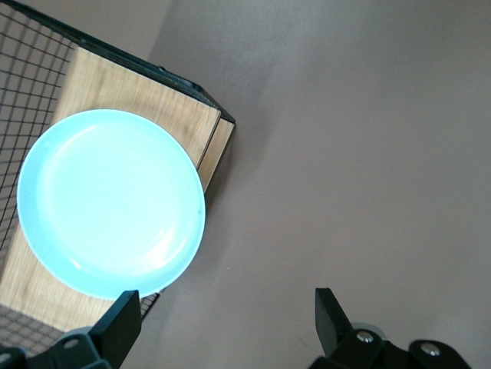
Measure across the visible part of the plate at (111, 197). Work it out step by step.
Actual size ≈ 17.7 cm
Edge pixels: (18, 213), (203, 194)
Size in the image = √((203 - 18)² + (213 - 194)²) = 186 px
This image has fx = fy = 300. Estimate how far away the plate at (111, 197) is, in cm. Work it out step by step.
Depth = focal length · actual size / size in the image = 300 · 17.7 / 186 = 28.5 cm
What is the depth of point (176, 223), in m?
0.289
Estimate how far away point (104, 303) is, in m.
0.311
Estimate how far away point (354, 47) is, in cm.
41.6
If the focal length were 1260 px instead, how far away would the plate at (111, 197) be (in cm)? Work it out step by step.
Depth = focal length · actual size / size in the image = 1260 · 17.7 / 186 = 119.9 cm
